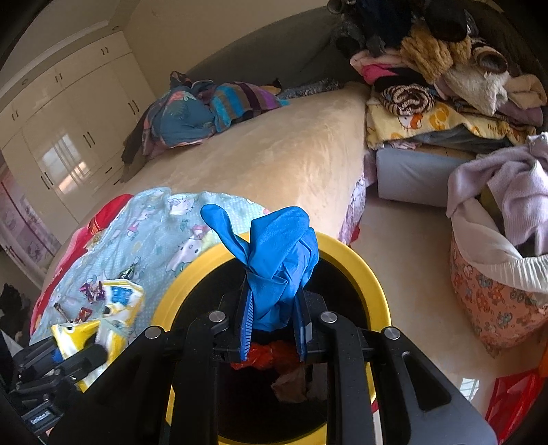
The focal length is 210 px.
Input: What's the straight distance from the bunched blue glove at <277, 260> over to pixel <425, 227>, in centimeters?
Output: I get 85.1 centimeters.
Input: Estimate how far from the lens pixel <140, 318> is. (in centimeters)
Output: Pixel <140, 318> sits about 24.6 centimeters away.
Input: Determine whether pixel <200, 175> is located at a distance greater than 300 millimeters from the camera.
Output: Yes
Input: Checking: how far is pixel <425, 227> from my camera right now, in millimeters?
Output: Roughly 687 millimeters from the viewpoint.
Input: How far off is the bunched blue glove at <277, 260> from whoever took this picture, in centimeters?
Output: Maybe 10.2 centimeters.
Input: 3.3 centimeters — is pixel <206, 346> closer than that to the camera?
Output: No
